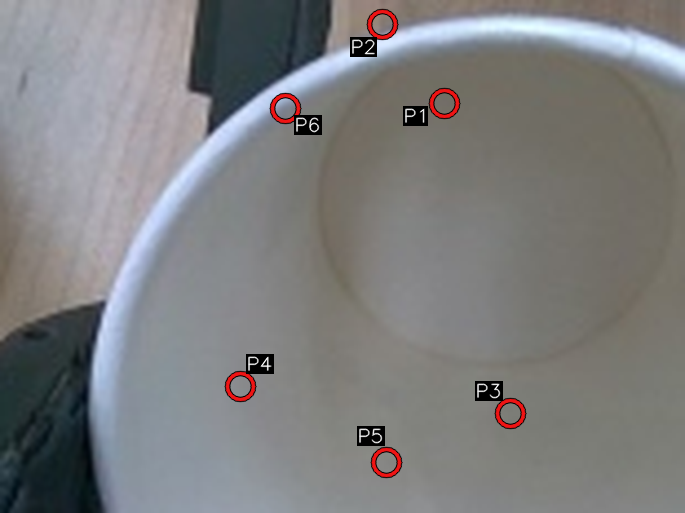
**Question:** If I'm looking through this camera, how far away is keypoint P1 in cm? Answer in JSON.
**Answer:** {"answer_cm": 13.3}

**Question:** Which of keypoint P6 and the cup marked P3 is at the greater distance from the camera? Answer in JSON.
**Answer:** {"answer": "cup marked P3"}

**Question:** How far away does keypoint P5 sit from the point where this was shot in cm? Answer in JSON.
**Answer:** {"answer_cm": 12.5}

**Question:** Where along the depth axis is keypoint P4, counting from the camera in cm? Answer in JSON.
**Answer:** {"answer_cm": 10.7}

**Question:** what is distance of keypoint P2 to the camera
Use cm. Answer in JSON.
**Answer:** {"answer_cm": 21.7}

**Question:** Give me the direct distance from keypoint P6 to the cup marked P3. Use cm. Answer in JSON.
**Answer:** {"answer_cm": 8.1}

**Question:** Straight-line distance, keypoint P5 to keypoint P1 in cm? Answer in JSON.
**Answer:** {"answer_cm": 4.9}

